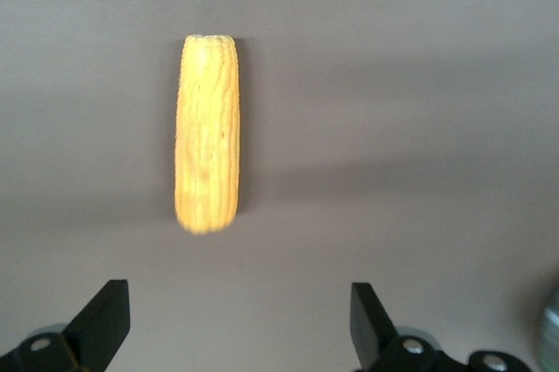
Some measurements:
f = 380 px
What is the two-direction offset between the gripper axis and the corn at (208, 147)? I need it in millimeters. Left 32 millimeters, up 50 millimeters
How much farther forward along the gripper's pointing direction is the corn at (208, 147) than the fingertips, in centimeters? 12.1 centimeters
